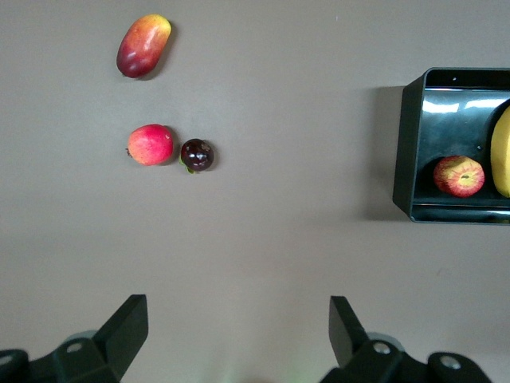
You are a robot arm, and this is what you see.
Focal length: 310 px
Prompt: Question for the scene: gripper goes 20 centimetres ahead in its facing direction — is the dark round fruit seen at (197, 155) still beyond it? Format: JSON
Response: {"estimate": true}

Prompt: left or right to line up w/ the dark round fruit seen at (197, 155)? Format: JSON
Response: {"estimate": "left"}

